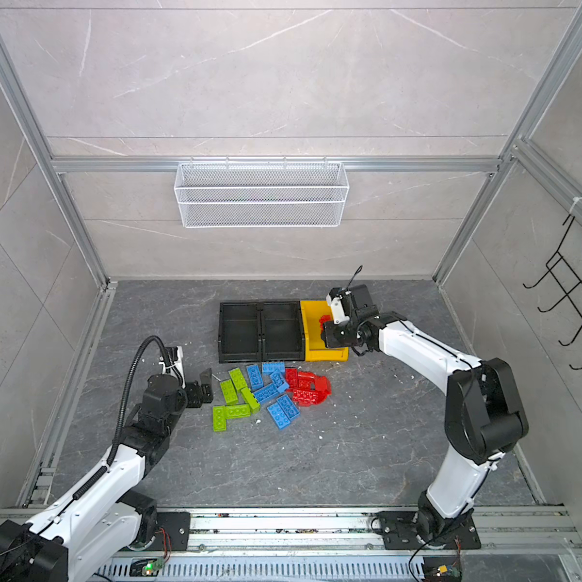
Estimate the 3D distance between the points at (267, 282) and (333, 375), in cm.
39.9
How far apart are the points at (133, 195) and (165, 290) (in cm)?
32.5
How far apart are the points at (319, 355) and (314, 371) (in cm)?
4.9
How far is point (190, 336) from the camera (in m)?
1.08
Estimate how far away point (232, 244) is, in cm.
116.5
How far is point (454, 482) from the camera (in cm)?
58.5
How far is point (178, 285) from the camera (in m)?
1.22
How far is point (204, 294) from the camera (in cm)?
119.6
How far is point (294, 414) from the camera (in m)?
0.91
